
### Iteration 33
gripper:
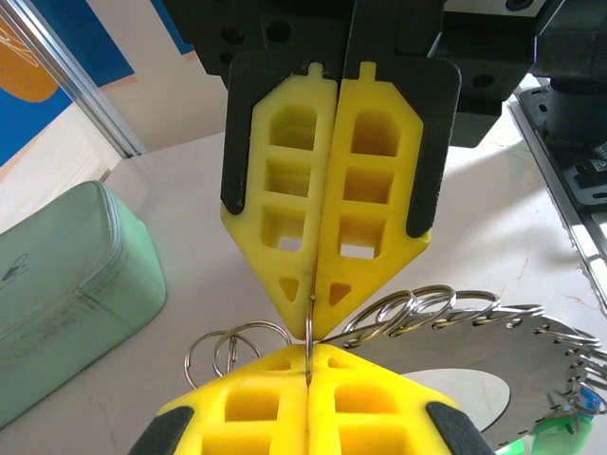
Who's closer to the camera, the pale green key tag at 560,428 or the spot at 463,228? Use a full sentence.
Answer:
Of the pale green key tag at 560,428 and the spot at 463,228, the one in front from the camera's view is the pale green key tag at 560,428.
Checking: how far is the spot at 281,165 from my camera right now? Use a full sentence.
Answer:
The range from the camera to the spot at 281,165 is 88 millimetres.
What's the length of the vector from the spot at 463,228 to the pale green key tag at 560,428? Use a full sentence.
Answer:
The vector from the spot at 463,228 to the pale green key tag at 560,428 has a length of 215 millimetres.

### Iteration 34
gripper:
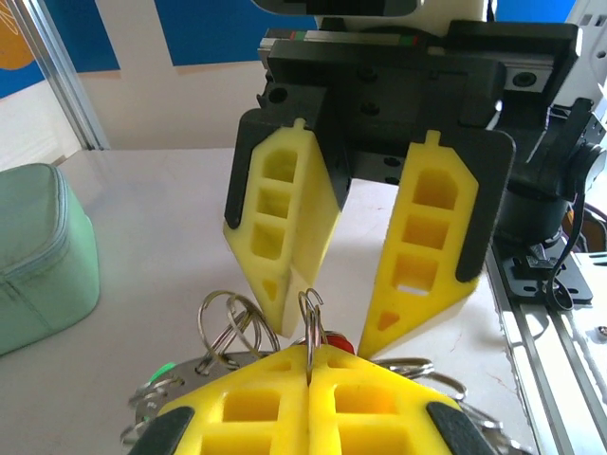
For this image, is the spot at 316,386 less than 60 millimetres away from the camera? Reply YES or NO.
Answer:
NO
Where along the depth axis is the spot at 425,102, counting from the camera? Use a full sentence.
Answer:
Relative to the camera, the spot at 425,102 sits at a depth of 103 millimetres.
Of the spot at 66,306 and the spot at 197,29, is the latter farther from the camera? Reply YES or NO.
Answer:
YES
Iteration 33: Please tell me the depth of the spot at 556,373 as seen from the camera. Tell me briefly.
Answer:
The depth of the spot at 556,373 is 132 millimetres.
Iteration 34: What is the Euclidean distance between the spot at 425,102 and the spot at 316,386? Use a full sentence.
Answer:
The Euclidean distance from the spot at 425,102 to the spot at 316,386 measures 79 millimetres.
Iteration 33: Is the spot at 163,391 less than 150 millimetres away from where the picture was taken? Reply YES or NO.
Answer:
NO
